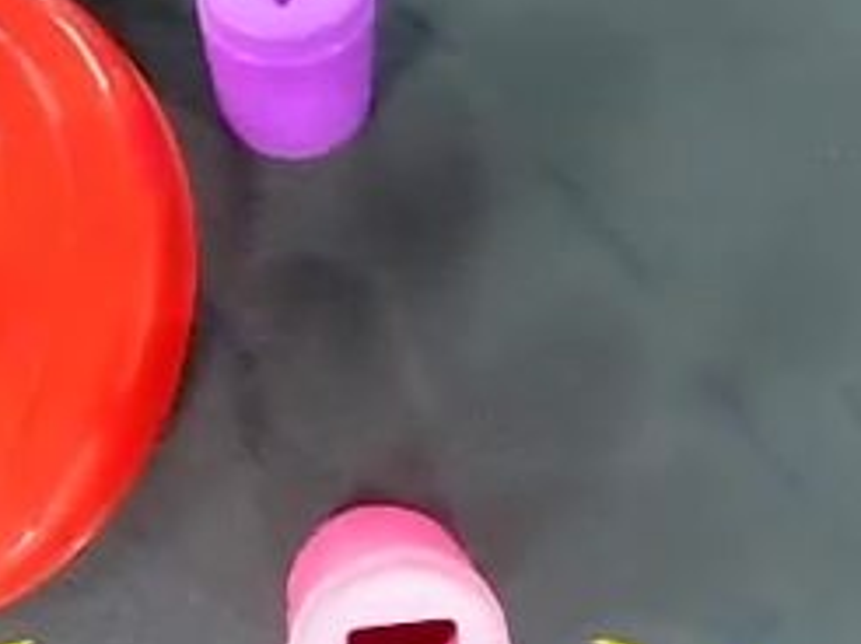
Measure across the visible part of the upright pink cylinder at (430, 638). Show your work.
Actual size ≈ 3.3 cm
Endpoints: (288, 638), (509, 638)
Size in the image = 509 − 288 = 221 px
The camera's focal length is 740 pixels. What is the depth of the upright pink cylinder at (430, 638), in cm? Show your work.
Depth = focal length × actual size / size in the image = 740 × 3.3 / 221 = 11.0 cm
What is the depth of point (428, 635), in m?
0.110
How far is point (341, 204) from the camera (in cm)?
16.3
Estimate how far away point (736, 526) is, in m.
0.162
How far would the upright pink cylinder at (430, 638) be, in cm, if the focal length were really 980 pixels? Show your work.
Depth = focal length × actual size / size in the image = 980 × 3.3 / 221 = 14.6 cm
